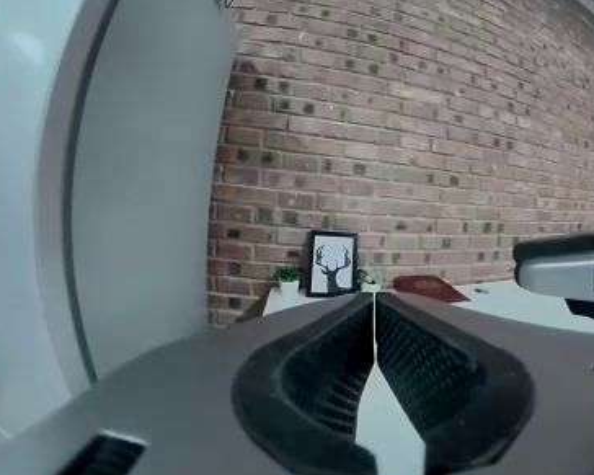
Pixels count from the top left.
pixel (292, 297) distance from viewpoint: 77 centimetres
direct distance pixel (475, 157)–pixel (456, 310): 92 centimetres
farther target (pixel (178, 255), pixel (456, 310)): pixel (178, 255)
